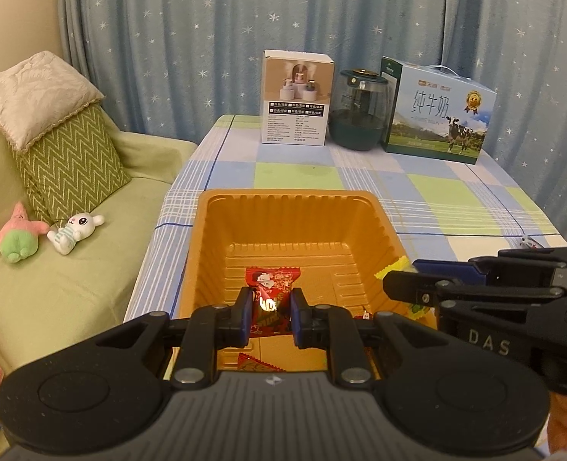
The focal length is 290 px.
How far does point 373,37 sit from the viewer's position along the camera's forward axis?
2.285 ft

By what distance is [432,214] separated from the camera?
0.433 m

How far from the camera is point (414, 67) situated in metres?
0.473

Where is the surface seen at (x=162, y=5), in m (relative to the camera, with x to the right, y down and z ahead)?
(-0.446, -0.841, 0.743)

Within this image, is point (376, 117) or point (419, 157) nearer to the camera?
point (376, 117)

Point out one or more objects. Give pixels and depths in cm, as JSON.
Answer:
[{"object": "red candy", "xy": [271, 285], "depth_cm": 15.4}, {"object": "orange tray", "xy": [288, 212], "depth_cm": 34.3}]

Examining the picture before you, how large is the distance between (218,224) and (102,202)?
2.741 feet

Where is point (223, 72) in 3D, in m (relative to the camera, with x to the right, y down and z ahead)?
(-0.202, -0.544, 0.861)

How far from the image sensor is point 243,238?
1.159 ft

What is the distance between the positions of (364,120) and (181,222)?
41.1 centimetres

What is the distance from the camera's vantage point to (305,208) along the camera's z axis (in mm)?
342

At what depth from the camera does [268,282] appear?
15.5 centimetres

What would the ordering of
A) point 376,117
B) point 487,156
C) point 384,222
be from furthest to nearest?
point 487,156 → point 376,117 → point 384,222

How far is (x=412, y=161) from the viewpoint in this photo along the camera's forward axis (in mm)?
574

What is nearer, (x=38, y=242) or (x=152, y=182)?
(x=38, y=242)

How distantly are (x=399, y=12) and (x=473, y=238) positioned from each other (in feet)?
2.172

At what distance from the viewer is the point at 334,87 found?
521 millimetres

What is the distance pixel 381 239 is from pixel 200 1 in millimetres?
926
